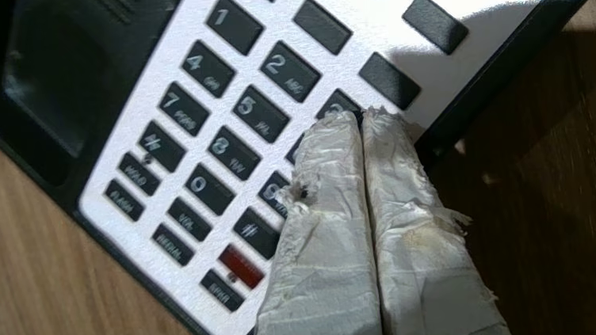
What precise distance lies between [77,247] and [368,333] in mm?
173

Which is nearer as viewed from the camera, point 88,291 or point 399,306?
point 399,306

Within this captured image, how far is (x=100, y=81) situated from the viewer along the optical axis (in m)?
0.168

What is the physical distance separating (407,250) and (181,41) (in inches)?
3.81

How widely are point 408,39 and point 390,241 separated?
0.060 meters

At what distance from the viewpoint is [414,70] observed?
0.416ft

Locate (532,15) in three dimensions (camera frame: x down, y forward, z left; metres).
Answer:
(-0.034, 0.114, -0.053)

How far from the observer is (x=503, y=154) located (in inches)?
6.23

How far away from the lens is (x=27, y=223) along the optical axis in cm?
21.8

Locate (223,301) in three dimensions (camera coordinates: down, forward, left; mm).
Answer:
(44, 168, 24)

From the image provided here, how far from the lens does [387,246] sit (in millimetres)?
86

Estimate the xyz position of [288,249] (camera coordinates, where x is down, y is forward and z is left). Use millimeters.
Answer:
(14, 88, 2)

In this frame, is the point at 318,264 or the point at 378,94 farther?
the point at 378,94

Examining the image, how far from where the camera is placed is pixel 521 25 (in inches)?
4.53

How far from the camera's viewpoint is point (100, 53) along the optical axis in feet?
0.543

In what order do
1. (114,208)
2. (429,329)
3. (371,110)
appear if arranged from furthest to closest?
(114,208)
(371,110)
(429,329)

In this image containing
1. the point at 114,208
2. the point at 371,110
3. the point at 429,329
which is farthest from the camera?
the point at 114,208

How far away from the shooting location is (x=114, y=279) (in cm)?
21.2

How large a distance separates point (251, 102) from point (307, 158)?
43 millimetres

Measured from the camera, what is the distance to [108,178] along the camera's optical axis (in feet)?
0.568

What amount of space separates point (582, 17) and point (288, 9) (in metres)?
0.082

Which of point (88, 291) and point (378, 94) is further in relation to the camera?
point (88, 291)

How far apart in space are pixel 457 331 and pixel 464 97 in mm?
68
